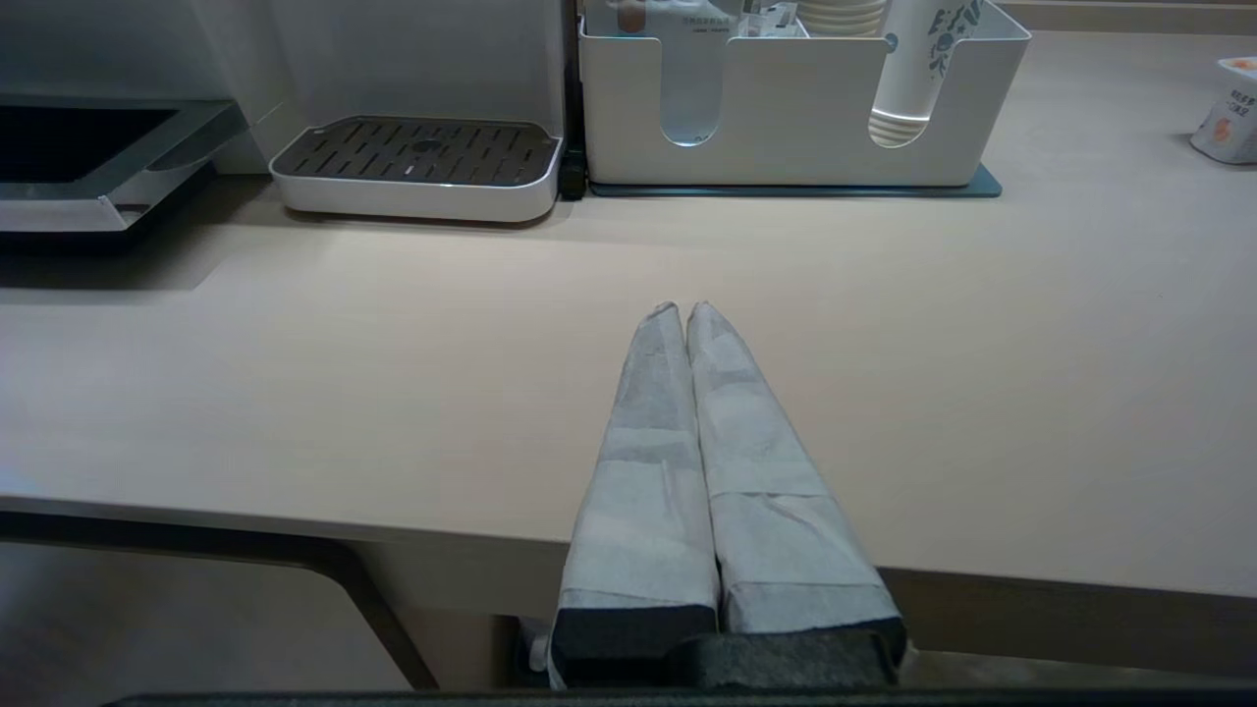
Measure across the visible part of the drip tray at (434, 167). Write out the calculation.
True size ~ 19.3 cm
Edges: (273, 161), (556, 173)
Apparent size = sqrt((556 - 273)**2 + (173 - 161)**2) = 283 px
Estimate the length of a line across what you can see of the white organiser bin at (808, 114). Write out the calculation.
True size ~ 10.0 cm
Edges: (804, 38), (813, 184)
Apparent size = sqrt((813 - 804)**2 + (184 - 38)**2) = 146 px
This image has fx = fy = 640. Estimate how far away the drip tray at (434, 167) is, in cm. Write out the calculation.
Distance = focal length * true size / apparent size = 640 * 19.3 / 283 = 43.6 cm
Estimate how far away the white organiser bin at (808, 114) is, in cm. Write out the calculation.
Distance = focal length * true size / apparent size = 640 * 10.0 / 146 = 43.8 cm
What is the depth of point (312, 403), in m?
0.314
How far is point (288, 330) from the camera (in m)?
0.352
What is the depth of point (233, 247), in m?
0.407
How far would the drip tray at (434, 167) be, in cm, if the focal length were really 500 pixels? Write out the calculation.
Distance = focal length * true size / apparent size = 500 * 19.3 / 283 = 34.1 cm
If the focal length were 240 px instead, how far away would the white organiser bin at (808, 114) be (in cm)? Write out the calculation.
Distance = focal length * true size / apparent size = 240 * 10.0 / 146 = 16.4 cm
